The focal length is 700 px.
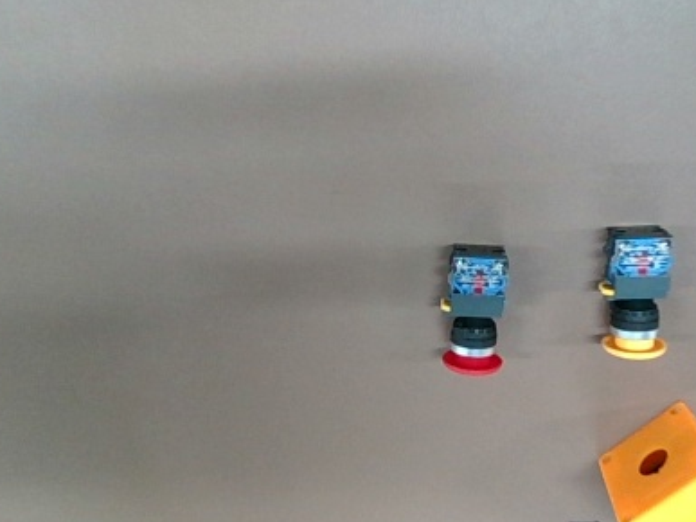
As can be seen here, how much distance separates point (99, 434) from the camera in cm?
51.6

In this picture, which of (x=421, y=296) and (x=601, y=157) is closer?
(x=601, y=157)

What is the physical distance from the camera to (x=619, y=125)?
396 millimetres

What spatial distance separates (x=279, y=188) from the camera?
0.439 m

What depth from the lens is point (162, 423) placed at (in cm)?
50.6

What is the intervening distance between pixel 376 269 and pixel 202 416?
0.553ft

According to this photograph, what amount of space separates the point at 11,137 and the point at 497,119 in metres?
0.301

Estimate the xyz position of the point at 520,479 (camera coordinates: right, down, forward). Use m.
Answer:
(0.122, 0.154, 0.478)

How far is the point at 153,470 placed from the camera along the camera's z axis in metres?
0.519

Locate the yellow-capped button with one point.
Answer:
(637, 297)

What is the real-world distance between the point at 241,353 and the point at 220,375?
0.024 meters

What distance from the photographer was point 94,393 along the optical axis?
50.6 centimetres

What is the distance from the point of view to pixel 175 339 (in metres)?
0.483

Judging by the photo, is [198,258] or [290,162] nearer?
[290,162]

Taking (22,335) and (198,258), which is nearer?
(198,258)

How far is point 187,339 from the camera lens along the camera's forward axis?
18.95 inches

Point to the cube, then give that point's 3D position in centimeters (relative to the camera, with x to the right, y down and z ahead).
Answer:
(675, 483), at (19.3, 13.1, 39.0)

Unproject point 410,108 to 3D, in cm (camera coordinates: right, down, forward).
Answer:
(3.8, -9.0, 41.2)

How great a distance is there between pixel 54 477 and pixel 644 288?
1.450ft
